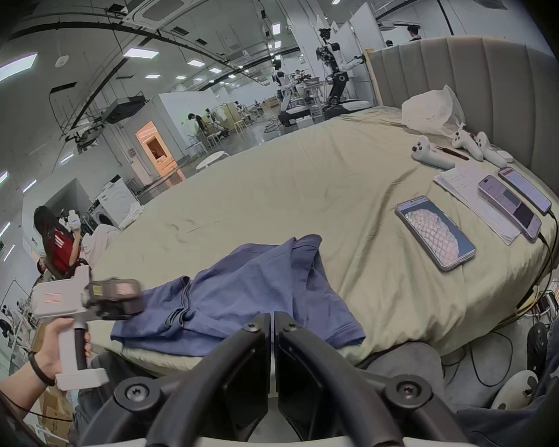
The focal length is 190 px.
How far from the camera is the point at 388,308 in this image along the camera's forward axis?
0.188 m

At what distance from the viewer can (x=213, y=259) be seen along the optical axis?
38.5 centimetres

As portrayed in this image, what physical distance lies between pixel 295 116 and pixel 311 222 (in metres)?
3.931

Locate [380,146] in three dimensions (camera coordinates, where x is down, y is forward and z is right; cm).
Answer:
(-24.2, 50.9, 31.2)

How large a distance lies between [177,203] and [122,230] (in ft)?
2.287

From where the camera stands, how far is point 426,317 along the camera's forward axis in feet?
0.515

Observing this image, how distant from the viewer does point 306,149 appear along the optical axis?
2.303 feet

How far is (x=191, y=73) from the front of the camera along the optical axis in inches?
210.37

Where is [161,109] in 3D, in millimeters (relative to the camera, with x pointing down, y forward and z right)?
(-4281, 5315, -4316)

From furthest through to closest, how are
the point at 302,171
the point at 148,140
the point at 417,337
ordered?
the point at 148,140 > the point at 302,171 > the point at 417,337

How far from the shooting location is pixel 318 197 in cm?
41.5

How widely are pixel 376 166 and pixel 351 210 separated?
18.7 centimetres

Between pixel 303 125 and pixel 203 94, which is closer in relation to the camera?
pixel 303 125

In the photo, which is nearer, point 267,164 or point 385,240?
point 385,240

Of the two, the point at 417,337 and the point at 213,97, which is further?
the point at 213,97

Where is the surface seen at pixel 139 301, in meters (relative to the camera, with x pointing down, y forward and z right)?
(0.134, 0.254, -0.245)

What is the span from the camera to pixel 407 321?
16.5cm

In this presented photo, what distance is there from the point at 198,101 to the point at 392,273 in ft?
27.264

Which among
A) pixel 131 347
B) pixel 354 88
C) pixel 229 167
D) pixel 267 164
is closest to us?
pixel 131 347

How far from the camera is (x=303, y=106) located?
11.715 feet

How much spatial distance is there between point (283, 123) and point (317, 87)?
46.03 inches

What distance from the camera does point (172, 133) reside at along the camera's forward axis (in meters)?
5.869

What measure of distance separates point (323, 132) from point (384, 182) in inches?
21.87
